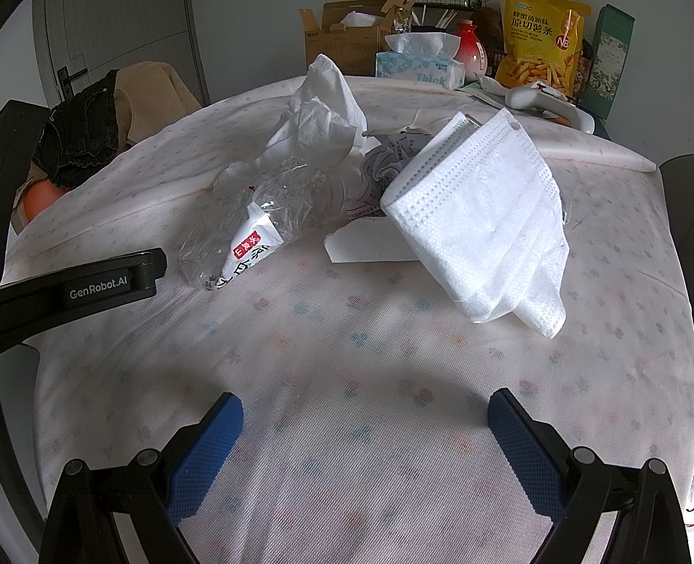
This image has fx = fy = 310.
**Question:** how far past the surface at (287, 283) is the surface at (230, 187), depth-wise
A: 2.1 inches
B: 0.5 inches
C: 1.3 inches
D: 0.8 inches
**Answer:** A

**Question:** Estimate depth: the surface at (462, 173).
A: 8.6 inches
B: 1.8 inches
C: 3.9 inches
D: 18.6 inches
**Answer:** C

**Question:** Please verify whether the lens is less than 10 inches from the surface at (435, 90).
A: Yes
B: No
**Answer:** B

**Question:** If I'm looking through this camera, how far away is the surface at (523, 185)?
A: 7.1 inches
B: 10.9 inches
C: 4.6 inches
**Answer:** C

